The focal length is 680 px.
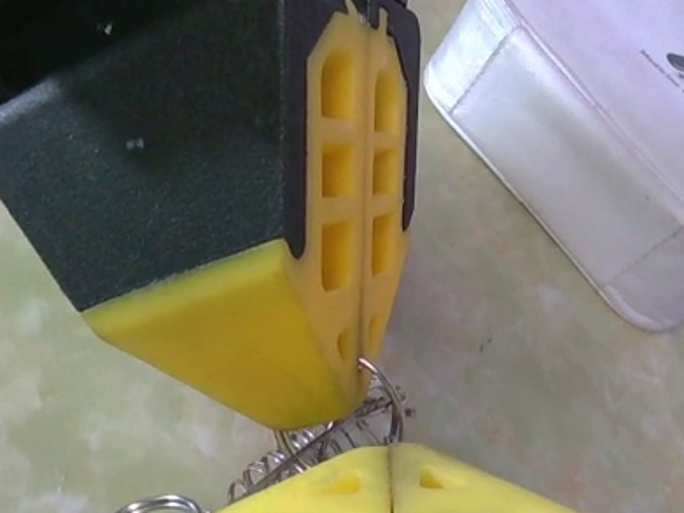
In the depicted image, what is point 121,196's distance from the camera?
93 millimetres

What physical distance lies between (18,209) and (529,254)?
0.37 m

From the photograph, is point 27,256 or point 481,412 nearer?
point 27,256

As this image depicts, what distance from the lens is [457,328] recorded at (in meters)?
0.38

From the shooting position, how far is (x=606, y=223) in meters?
0.41

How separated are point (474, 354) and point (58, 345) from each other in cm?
21.0

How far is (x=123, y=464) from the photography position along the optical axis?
11.18 inches

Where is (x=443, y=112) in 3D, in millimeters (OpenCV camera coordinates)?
(71, -100, 469)

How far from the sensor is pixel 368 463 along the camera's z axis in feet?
0.28

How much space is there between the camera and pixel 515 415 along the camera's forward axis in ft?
1.20

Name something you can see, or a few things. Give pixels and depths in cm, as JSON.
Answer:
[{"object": "white case", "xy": [653, 126], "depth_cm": 39.8}]

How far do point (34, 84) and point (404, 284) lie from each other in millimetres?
297

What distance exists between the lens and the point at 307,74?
86 millimetres

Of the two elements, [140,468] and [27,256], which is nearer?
[140,468]

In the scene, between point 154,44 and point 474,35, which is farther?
point 474,35

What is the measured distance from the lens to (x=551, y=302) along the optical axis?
420mm

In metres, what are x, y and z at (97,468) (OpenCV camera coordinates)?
(-0.097, 0.083, 0.280)

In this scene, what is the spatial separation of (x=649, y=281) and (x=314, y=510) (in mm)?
383
